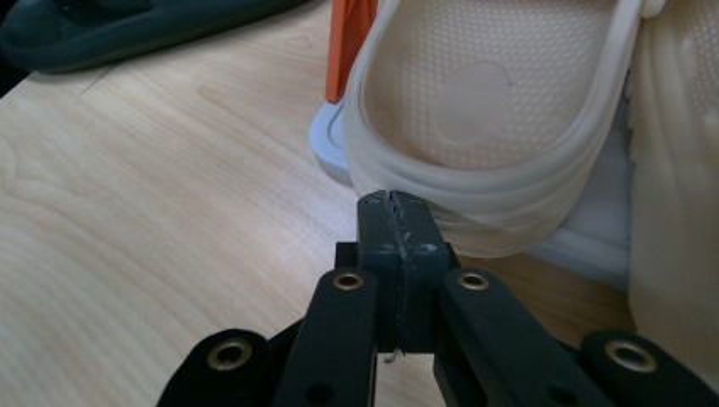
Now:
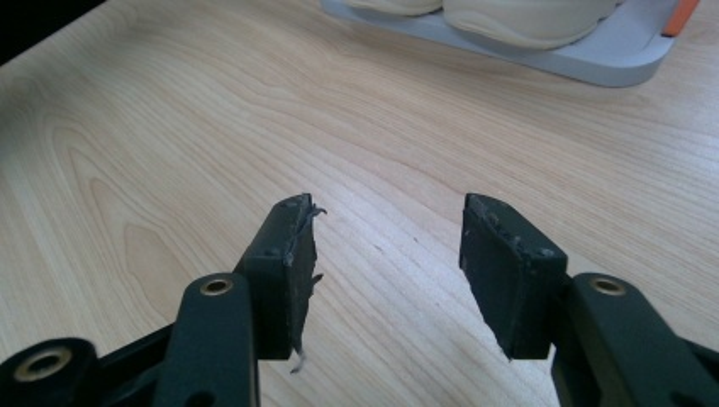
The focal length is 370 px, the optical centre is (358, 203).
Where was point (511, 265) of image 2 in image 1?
on the gripper
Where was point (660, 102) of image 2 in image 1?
out of view
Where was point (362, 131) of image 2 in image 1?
out of view
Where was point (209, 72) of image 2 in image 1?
[147, 310]
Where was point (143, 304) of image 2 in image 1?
out of view
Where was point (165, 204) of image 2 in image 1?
out of view
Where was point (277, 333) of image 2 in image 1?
on the gripper
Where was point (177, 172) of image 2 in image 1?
out of view
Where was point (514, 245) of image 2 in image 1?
on the gripper
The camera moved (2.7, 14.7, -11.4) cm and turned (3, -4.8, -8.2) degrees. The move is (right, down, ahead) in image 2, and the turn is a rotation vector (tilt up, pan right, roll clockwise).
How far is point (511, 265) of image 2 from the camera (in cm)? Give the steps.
Same point in image 1: it moves with the camera, so can't triangulate
Depth by eye ≈ 7.5 cm
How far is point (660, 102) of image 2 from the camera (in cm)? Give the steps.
Same point in image 1: out of view, so can't triangulate
Depth by eye ≈ 18.0 cm
